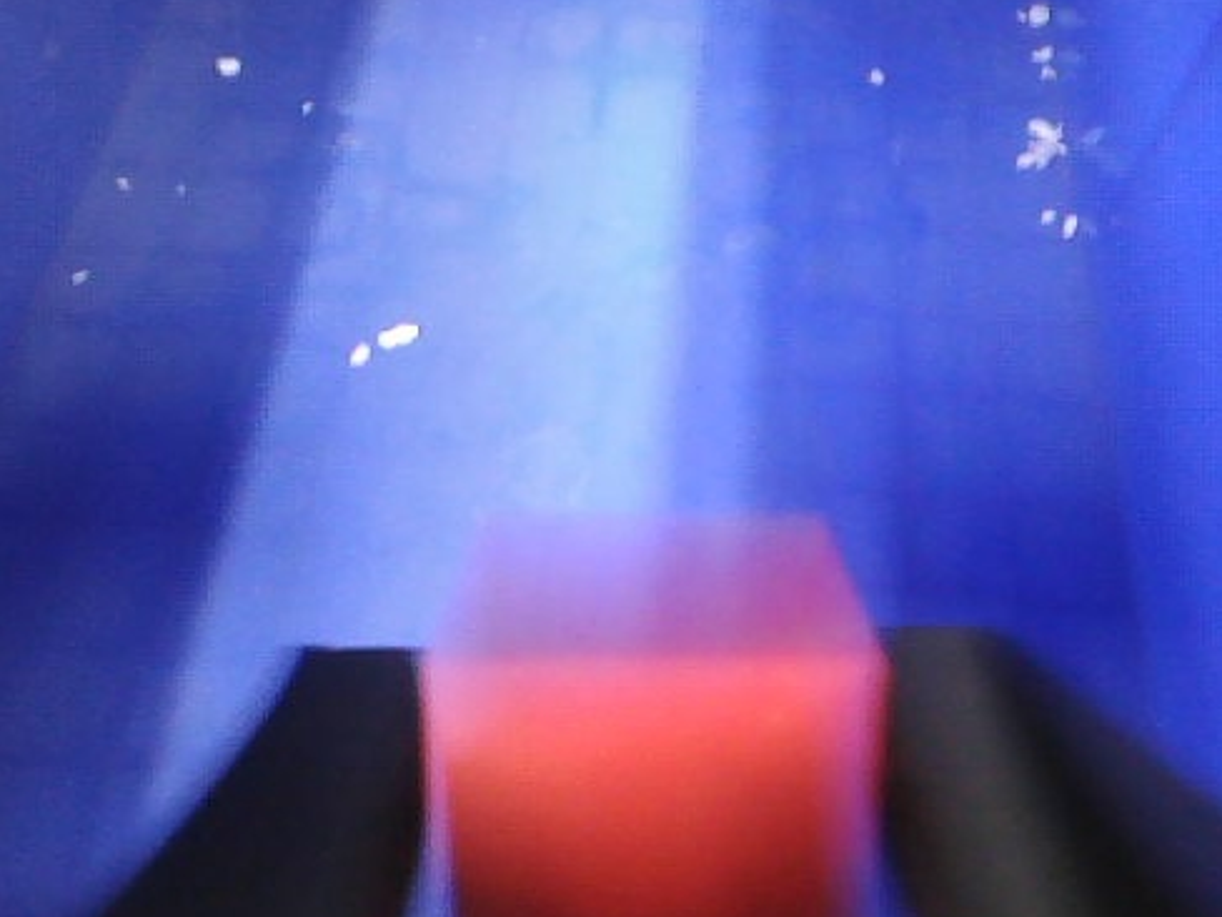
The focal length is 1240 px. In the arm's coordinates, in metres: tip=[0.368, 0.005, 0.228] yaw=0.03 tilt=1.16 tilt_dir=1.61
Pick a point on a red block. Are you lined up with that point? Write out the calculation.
Red block: at (654, 787)
Where the gripper would land if lowered straight down: (637, 694)
Error right in the image ≈ 0.000 m
Error up in the image ≈ -0.019 m
Image right, in the arm's axes = (cos(yaw), sin(yaw)) = (cos(0.03), sin(0.03)) = (1.000, 0.030)
Image up, in the arm's axes = (-sin(yaw), cos(yaw)) = (-0.030, 1.000)
Move = error right · image right + error up · image up = 0.000 · (1.000, 0.030) + (-0.019) · (-0.030, 1.000) = (0.001, -0.019) m
New position = tip + move = (0.368, 0.005) + (0.001, -0.019) = (0.369, -0.014) m
Distance to move = √(0.001² + (-0.019)²) = 0.019 m
Lined up (within 0.02 m)? 0.019 < 0.02, so yes
